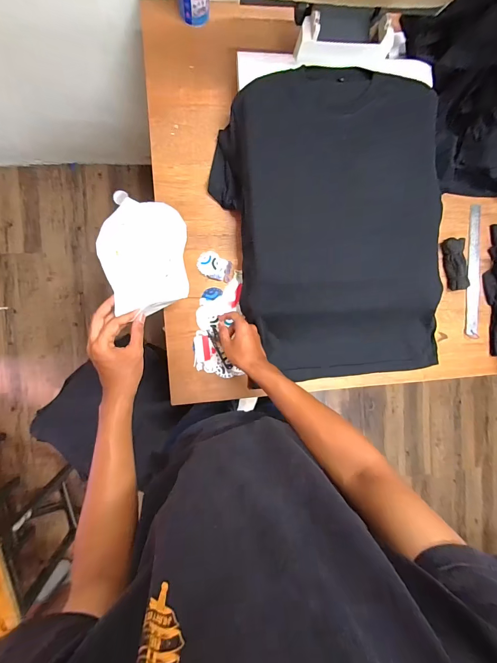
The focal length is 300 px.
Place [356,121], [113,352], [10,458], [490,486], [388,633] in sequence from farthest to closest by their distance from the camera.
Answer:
1. [490,486]
2. [10,458]
3. [356,121]
4. [113,352]
5. [388,633]

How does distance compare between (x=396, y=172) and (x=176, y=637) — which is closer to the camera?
(x=176, y=637)

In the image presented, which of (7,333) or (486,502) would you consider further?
(486,502)

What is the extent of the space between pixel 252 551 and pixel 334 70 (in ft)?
2.700

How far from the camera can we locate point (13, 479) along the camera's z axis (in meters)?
1.342

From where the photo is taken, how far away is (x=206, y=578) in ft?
0.826

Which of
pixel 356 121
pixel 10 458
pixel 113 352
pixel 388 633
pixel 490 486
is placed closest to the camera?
pixel 388 633

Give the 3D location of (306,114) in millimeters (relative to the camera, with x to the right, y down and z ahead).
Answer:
(109, -409, 565)

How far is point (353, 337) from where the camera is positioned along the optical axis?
71.0 cm

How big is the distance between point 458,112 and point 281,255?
50.1 centimetres

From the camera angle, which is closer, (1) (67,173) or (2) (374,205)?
(2) (374,205)

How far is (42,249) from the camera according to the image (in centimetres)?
137.9

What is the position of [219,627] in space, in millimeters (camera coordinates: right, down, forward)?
(-21, 214, 216)

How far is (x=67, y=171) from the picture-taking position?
1.368m

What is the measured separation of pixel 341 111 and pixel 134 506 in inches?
30.39

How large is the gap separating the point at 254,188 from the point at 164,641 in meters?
0.616

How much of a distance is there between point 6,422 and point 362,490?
161.4 cm

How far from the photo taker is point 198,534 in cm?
30.0

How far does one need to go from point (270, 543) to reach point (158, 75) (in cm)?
86.8

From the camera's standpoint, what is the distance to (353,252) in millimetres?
642

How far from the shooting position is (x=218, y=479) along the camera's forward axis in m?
0.381

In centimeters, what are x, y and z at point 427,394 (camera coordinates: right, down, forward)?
(94.4, 33.0, 157.9)

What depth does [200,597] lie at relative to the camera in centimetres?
23.6
